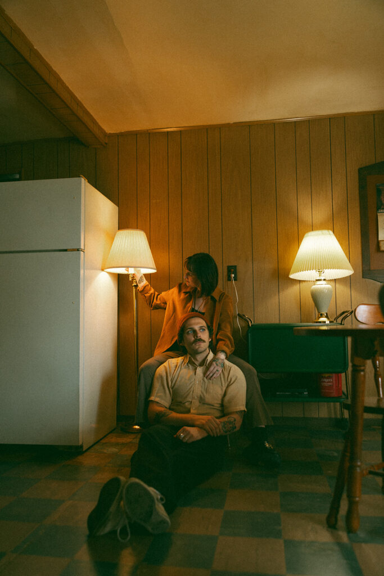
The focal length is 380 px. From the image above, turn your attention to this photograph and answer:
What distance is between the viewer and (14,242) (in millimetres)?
2371

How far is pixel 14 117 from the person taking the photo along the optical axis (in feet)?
9.39

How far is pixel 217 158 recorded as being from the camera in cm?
307

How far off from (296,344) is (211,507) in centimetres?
131

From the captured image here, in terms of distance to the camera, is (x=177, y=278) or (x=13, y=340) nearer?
(x=13, y=340)

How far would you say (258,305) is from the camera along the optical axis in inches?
116

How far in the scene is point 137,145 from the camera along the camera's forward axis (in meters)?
3.18

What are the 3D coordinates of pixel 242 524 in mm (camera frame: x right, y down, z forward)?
(189, 883, 1415)

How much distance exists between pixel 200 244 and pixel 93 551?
2.19 m

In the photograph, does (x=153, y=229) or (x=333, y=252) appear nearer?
(x=333, y=252)

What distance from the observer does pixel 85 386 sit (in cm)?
233

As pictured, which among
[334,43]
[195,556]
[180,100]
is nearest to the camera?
[195,556]

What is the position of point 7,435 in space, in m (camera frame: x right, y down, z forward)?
(-1.12, 0.89, 2.29)

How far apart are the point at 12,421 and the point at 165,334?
3.52ft

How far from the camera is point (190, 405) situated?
78.2 inches

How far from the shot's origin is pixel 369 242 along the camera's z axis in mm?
2865

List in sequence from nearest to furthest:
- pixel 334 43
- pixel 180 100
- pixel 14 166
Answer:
pixel 334 43 → pixel 180 100 → pixel 14 166

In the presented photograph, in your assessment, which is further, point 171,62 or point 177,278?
point 177,278

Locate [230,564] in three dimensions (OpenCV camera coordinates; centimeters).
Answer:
(12, 86, 117)

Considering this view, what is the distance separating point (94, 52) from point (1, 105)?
917 mm

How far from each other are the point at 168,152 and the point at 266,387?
78.9 inches

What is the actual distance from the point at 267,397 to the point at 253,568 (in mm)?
1383

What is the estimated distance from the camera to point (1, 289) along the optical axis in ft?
7.76
